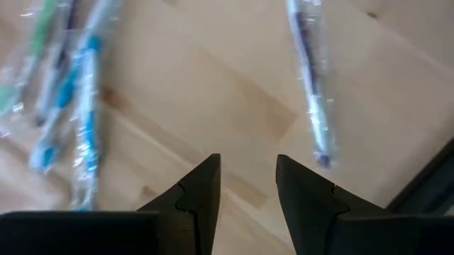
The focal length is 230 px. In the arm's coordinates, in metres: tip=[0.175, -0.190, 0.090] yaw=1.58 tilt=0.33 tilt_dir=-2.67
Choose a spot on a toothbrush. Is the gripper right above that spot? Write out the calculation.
Toothbrush: pixel (11, 91)
Going straight down, the gripper lands at: (256, 145)
Gap right in the image ≈ -0.232 m
Gap up in the image ≈ 0.051 m
Image right, in the arm's axes = (cos(yaw), sin(yaw)) = (cos(1.58), sin(1.58)) = (-0.009, 1.000)
Image up, in the arm's axes = (-sin(yaw), cos(yaw)) = (-1.000, -0.009)
Move = gap right · image right + gap up · image up = -0.232 · (-0.009, 1.000) + 0.051 · (-1.000, -0.009) = (-0.049, -0.232) m
Goal = tip + move = (0.175, -0.190) + (-0.049, -0.232) = (0.126, -0.422) m
Length of the move = √((-0.049)² + (-0.232)²) = 0.237 m
Lined up (within 0.02 m)? 0.237 ≥ 0.02, so no
